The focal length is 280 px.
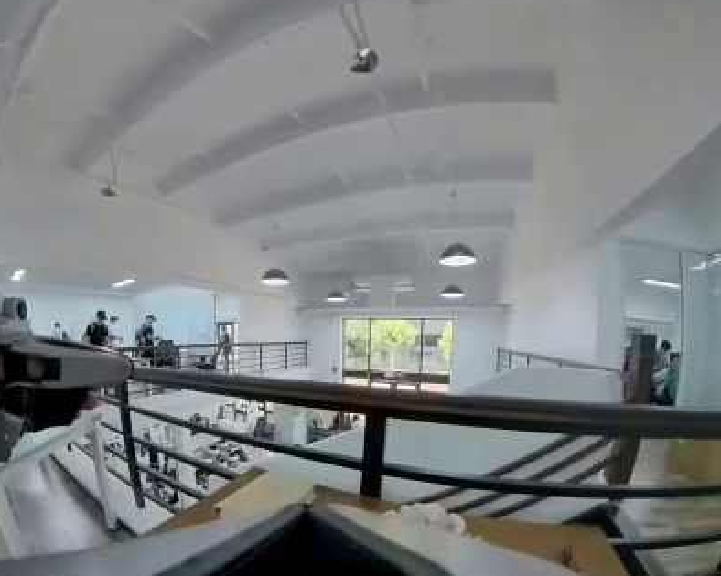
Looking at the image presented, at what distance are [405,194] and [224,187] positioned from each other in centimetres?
303.4

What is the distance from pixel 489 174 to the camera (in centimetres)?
409.4

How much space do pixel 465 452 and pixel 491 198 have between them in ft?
14.20

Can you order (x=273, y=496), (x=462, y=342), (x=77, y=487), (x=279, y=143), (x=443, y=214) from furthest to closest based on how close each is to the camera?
(x=462, y=342) > (x=443, y=214) > (x=279, y=143) > (x=77, y=487) > (x=273, y=496)

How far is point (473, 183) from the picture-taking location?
4.26 metres

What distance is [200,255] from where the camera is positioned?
4947 millimetres

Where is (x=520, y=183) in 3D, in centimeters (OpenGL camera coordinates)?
(242.6, 165.9, -412.1)

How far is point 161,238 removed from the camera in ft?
14.23

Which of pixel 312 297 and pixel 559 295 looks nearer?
pixel 559 295

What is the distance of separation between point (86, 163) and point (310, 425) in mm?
8668

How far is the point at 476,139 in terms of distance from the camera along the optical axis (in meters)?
3.61

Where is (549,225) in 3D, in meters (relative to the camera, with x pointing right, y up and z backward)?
(2.534, 0.932, -3.571)

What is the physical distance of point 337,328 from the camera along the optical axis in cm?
669.2

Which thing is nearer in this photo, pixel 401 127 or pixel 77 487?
pixel 77 487

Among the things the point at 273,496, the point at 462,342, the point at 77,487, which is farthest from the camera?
the point at 462,342

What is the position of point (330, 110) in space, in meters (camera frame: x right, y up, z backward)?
(-0.287, 2.111, -3.172)

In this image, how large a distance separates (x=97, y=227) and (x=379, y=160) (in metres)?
4.55

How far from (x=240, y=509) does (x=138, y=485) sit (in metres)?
1.31

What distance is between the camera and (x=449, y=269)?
6651mm

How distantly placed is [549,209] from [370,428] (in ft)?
13.21

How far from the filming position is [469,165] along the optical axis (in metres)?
4.17

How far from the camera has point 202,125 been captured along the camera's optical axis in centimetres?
301.3
